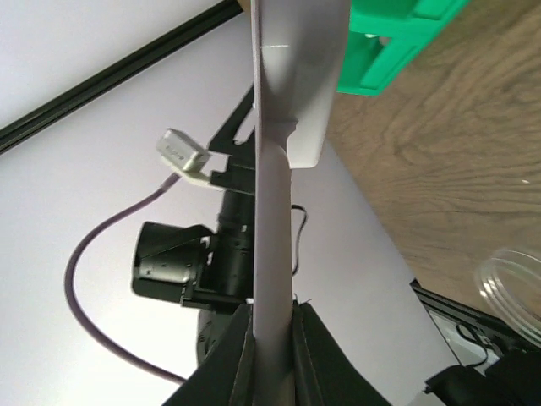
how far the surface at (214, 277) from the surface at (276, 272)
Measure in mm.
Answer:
257 millimetres
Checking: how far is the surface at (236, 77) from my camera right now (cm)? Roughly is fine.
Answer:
72 centimetres
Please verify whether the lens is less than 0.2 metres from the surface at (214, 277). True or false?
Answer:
false
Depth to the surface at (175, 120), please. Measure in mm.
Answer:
710 millimetres
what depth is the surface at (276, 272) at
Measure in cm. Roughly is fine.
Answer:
8 centimetres
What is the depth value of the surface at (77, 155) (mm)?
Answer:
692 millimetres
